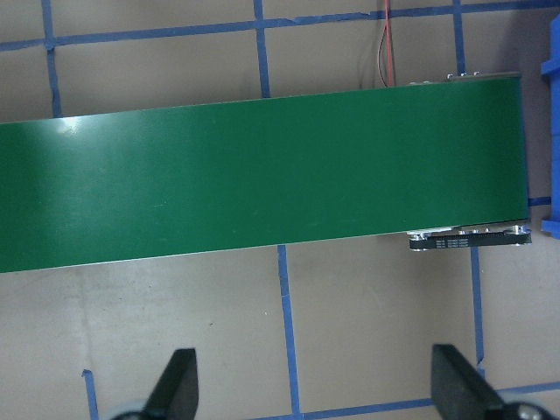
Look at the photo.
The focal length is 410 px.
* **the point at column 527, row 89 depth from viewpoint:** 49 cm
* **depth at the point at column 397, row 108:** 41 cm
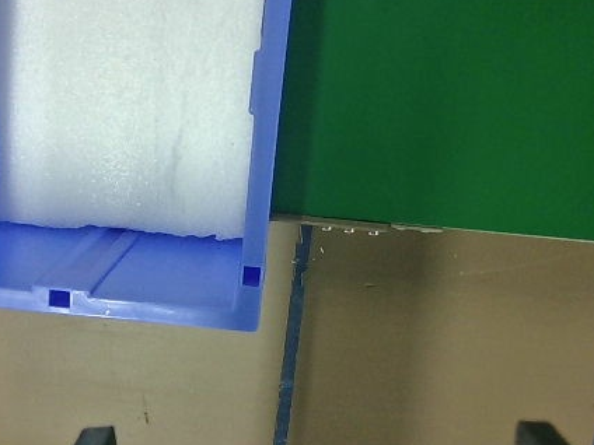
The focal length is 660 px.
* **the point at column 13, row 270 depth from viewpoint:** 36 cm
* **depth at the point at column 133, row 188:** 43 cm
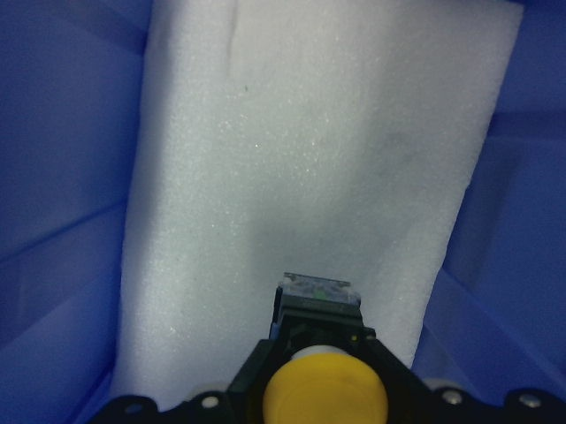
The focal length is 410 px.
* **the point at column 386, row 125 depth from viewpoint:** 22 cm
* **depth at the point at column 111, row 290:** 23 cm
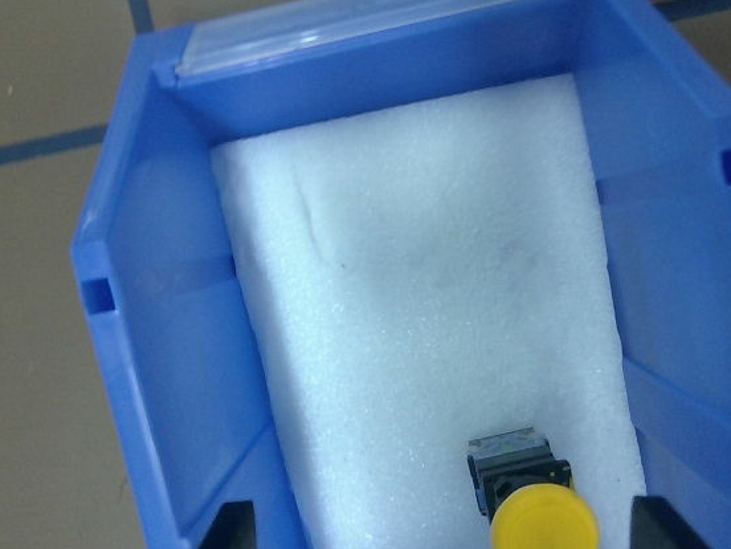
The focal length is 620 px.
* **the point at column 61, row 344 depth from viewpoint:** 35 cm
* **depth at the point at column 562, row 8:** 24 cm
